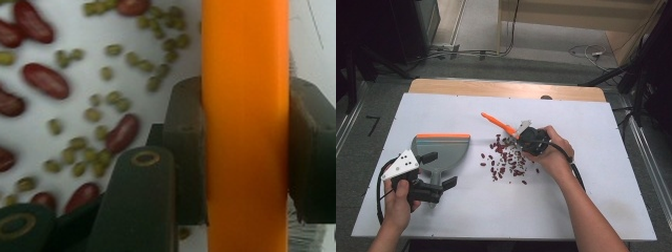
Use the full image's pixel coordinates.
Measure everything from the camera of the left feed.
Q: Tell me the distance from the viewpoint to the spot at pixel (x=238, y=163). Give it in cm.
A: 7.5
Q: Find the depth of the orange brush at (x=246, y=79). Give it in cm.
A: 7.1
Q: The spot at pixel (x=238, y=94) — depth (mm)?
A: 71
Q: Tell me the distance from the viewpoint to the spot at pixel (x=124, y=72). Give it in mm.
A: 125
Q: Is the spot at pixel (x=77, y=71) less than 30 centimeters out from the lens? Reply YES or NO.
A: YES.
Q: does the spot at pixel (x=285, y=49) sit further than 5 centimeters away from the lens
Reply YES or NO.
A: YES.
